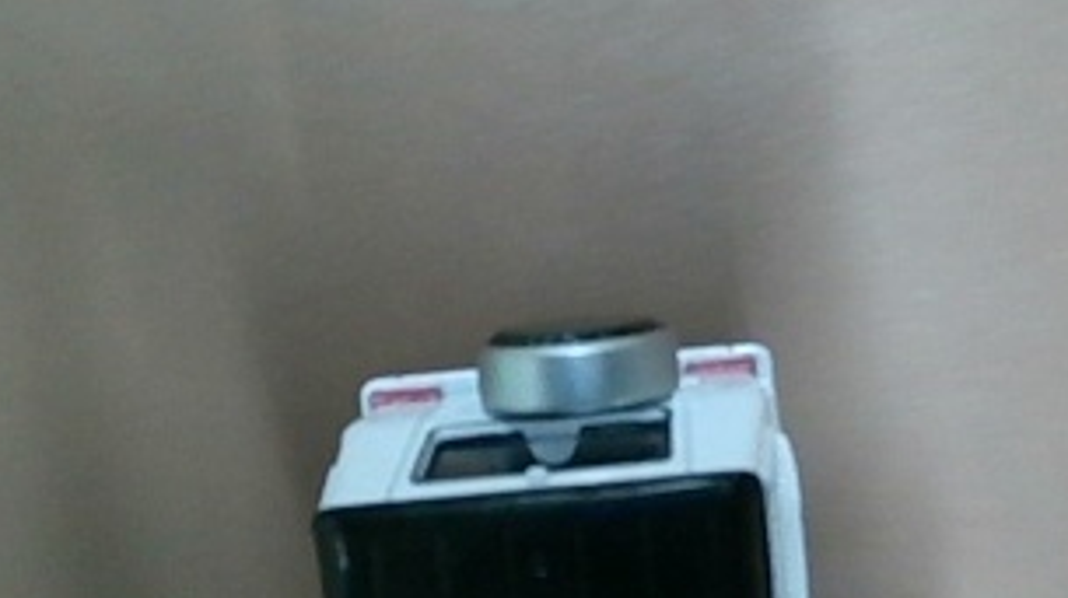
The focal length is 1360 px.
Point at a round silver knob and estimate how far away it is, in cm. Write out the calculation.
Pixel: (572, 365)
Edge pixels: (480, 375), (675, 362)
Apparent size = √((675 - 480)² + (375 - 362)²) = 195 px
True size ≈ 2.0 cm
Distance = focal length × true size / apparent size = 1360 × 2.0 / 195 = 13.9 cm
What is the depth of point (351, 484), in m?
0.131
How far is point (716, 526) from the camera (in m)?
0.126
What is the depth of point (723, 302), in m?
0.185
